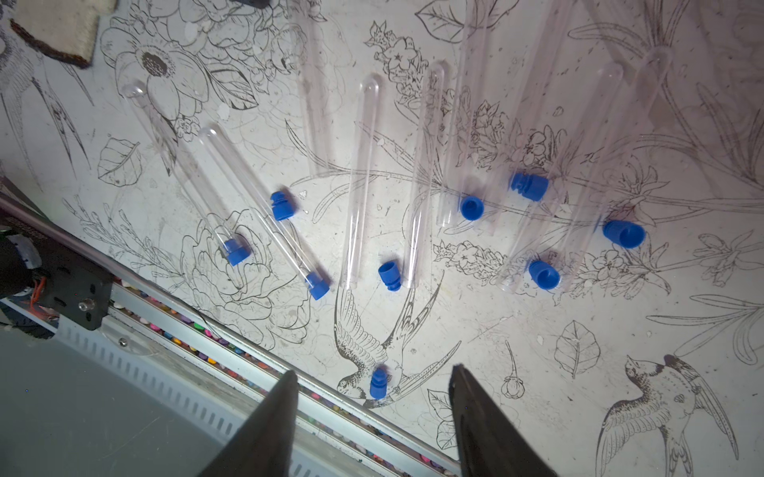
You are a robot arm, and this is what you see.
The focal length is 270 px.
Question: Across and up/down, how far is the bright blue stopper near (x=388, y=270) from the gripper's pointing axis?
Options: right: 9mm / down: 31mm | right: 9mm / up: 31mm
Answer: right: 9mm / down: 31mm

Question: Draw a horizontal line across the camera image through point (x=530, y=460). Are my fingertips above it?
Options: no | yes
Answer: yes

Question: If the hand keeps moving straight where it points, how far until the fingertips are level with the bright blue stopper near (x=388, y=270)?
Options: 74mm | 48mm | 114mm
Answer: 114mm

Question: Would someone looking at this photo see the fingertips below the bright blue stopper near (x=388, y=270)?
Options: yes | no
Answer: yes

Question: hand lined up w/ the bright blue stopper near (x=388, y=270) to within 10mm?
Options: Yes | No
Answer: No

